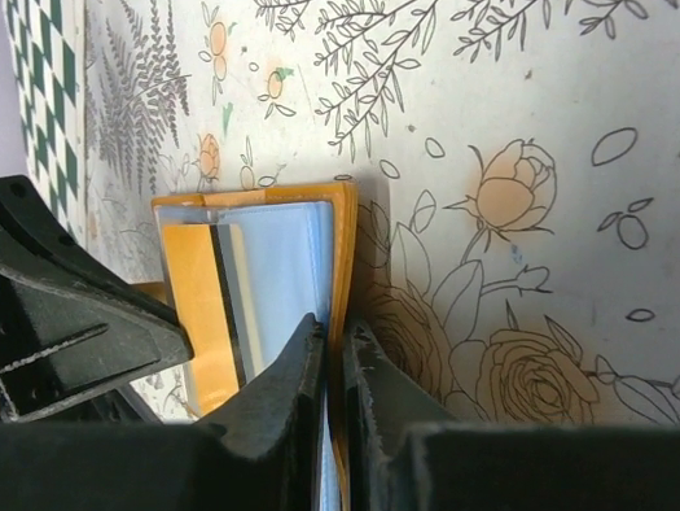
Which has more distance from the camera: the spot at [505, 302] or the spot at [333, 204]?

The spot at [333, 204]

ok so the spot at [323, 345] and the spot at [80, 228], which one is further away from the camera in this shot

The spot at [80, 228]

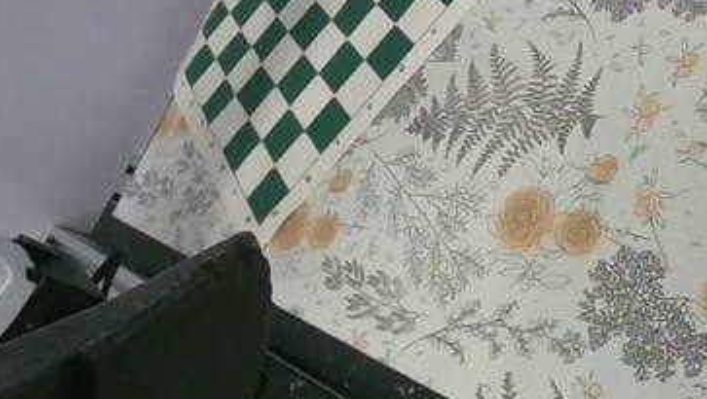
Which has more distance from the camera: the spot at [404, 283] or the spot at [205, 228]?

The spot at [205, 228]

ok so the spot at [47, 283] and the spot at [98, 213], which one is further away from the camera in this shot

The spot at [98, 213]

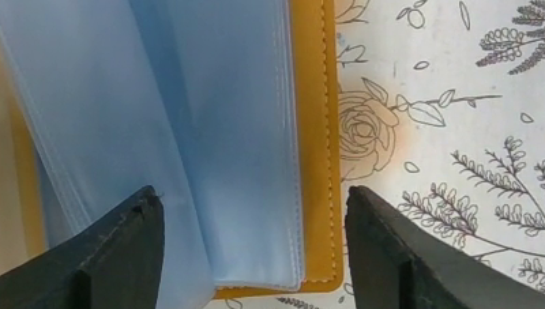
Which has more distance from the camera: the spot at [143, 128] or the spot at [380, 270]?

The spot at [143, 128]

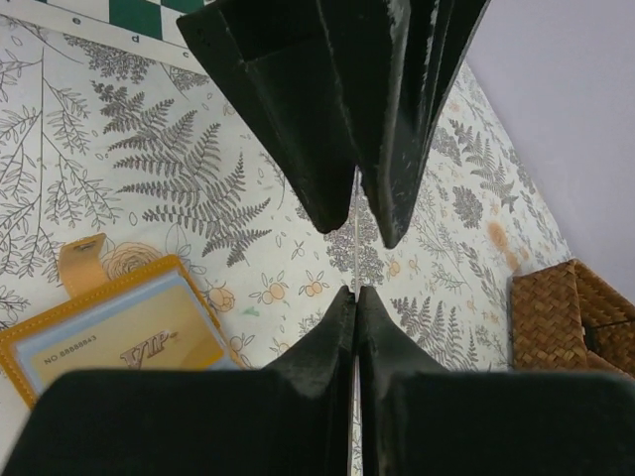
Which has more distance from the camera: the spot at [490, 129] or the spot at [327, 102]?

The spot at [490, 129]

